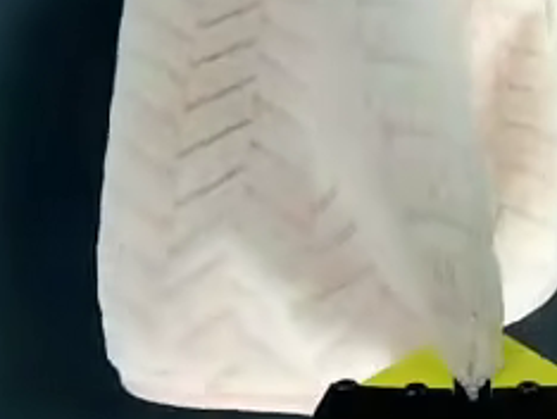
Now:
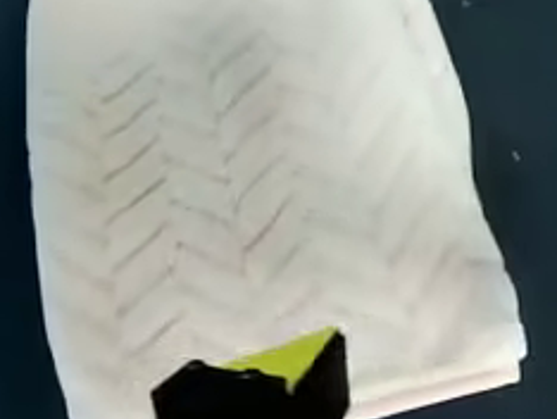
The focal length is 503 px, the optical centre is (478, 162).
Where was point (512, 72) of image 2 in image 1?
out of view
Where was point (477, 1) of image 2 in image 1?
out of view
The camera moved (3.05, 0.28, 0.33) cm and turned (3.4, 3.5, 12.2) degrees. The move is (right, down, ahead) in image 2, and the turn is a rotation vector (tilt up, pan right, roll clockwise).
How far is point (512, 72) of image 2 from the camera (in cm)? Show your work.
In image 1: out of view, so can't triangulate
Depth by eye ≈ 21.4 cm
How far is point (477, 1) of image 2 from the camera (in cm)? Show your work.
In image 1: out of view, so can't triangulate
Depth by eye ≈ 22.1 cm
